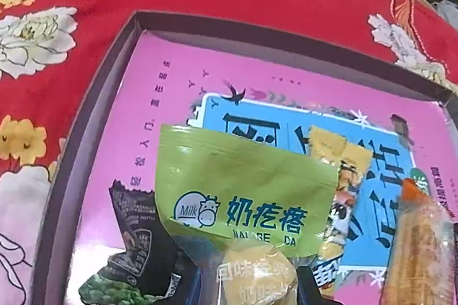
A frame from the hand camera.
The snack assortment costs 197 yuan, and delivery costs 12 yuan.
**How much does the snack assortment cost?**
The snack assortment costs 197 yuan.

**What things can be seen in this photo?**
There is a flowered cloth, a shallow box, a printed cover, a pouch with a cow picture, a dark packet, a yellow packet and a clear-wrapped item.

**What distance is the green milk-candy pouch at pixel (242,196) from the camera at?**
11.5 cm

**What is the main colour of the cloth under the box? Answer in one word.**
Red

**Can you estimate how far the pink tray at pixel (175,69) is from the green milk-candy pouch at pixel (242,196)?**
13.8 cm

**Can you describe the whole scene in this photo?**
A shallow box holds several packaged snacks, lying over a printed sheet or book cover with Chinese writing. The box rests on cloth with a flower pattern. The camera looks down at the box from close up.

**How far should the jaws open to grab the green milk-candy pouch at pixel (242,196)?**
3.7 cm

